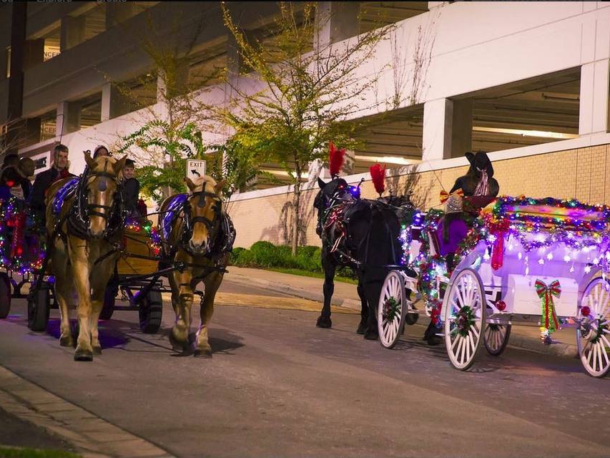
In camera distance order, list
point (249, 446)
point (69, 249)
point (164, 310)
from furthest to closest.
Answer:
point (164, 310), point (69, 249), point (249, 446)

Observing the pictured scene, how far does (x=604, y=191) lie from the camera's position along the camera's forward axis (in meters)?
19.8

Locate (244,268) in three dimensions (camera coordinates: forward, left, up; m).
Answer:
(29.11, 1.72, -1.13)

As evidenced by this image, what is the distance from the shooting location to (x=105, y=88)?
42.3m

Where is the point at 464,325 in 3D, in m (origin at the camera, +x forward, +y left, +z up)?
(11.62, -1.82, -1.10)

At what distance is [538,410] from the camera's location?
31.3ft

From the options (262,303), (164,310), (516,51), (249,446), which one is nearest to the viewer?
(249,446)

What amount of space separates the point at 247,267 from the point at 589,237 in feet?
61.9

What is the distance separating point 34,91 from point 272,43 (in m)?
21.5

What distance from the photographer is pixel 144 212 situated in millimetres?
14047

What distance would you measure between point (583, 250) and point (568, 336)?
4520 mm

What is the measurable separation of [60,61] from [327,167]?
8508 millimetres

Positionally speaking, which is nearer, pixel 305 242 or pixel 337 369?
pixel 337 369

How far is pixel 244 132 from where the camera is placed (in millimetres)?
30754

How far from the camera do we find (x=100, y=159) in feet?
34.0

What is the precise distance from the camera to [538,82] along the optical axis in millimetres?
24257

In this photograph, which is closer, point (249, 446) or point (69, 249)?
point (249, 446)

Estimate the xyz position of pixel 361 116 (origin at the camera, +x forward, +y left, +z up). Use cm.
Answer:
(3000, -167, 332)

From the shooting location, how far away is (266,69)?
30.9 metres

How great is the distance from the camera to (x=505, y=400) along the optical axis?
9973 mm

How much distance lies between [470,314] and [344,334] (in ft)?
12.4

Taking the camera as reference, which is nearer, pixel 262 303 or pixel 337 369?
pixel 337 369

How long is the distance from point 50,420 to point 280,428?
68.6 inches
